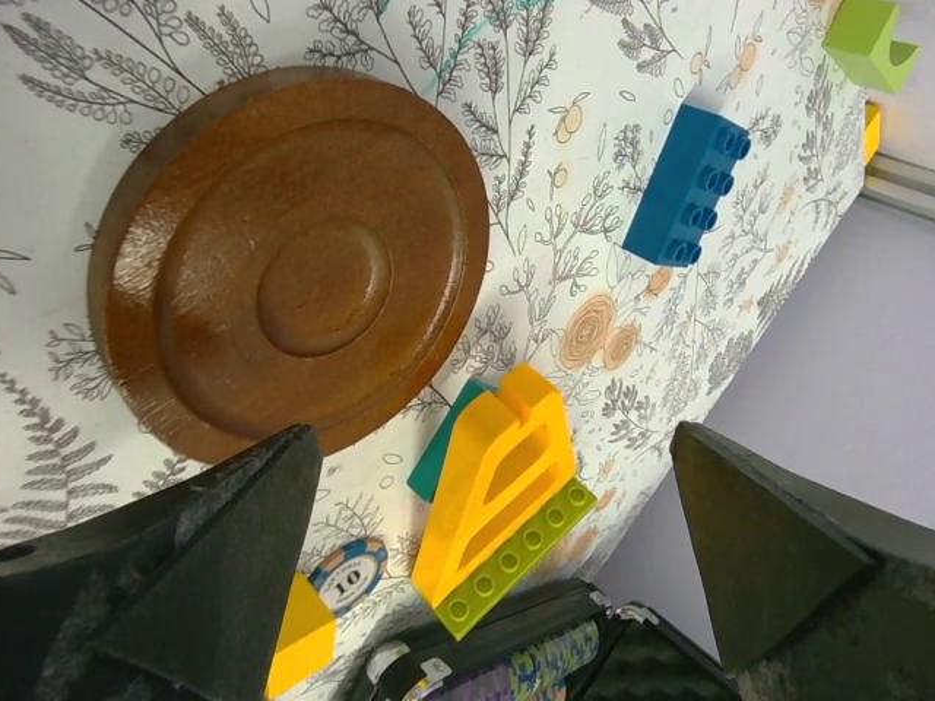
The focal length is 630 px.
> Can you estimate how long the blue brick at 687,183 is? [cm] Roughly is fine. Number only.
6
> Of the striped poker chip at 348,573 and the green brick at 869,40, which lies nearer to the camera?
striped poker chip
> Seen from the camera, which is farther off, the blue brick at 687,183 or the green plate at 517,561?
green plate
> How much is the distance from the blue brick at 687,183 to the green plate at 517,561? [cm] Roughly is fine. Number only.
19
